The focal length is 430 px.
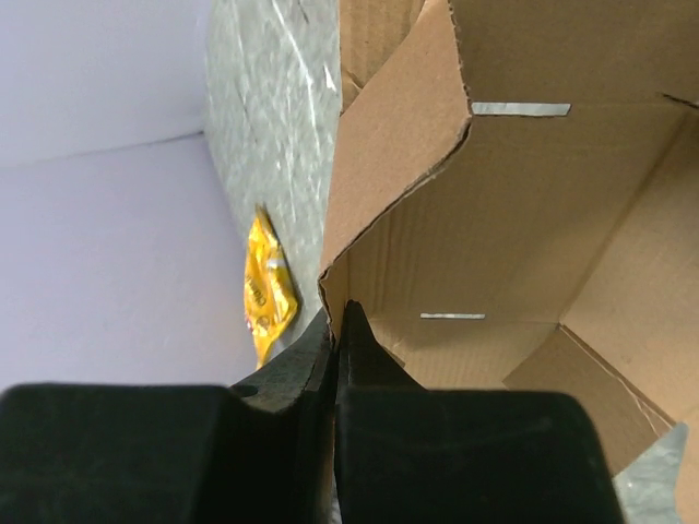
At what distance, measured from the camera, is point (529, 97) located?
0.453 feet

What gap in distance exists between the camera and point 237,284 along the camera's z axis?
0.809 metres

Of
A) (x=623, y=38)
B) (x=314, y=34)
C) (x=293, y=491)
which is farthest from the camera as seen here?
(x=314, y=34)

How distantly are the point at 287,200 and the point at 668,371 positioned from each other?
42.2 cm

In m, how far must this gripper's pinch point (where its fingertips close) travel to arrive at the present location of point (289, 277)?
0.435

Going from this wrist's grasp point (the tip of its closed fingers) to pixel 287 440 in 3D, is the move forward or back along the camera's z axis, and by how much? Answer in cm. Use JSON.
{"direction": "back", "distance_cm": 9.9}

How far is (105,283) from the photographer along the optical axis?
28.86 inches

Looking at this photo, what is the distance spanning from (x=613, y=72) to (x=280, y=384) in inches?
5.37

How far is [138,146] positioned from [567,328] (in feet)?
2.781

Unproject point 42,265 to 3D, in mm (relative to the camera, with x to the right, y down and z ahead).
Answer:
(-526, 10, 708)

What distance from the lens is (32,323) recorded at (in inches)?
26.75

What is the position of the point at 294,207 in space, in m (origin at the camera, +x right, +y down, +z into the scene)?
(-0.074, -0.060, 0.498)

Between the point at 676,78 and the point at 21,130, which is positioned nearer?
the point at 676,78

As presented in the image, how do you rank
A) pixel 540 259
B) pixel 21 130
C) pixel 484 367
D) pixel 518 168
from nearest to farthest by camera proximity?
pixel 518 168
pixel 540 259
pixel 484 367
pixel 21 130

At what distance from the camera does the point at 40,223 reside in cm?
72.5

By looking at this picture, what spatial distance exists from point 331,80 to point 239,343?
0.561 metres

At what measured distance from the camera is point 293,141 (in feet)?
1.468

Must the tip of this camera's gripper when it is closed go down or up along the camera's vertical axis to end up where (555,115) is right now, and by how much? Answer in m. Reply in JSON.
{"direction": "up", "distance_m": 0.067}

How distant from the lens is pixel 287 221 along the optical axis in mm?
535

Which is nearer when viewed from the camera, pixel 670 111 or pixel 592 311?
pixel 670 111

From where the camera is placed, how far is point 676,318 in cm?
15.7

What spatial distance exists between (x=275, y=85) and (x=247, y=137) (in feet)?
0.501

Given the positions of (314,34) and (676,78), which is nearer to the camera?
(676,78)

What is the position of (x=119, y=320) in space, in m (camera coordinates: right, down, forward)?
(-0.405, 0.103, 0.724)

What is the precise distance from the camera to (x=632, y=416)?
17.3cm

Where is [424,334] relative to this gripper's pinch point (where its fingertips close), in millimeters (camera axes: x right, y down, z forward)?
(37, 17, 56)

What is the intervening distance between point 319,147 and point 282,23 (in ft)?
0.394
